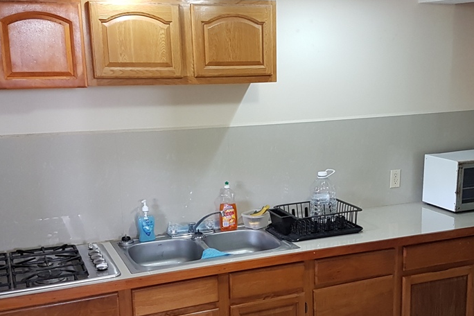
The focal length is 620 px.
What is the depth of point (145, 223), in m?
3.168
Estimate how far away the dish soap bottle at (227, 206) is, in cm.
334.9
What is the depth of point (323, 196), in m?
3.362
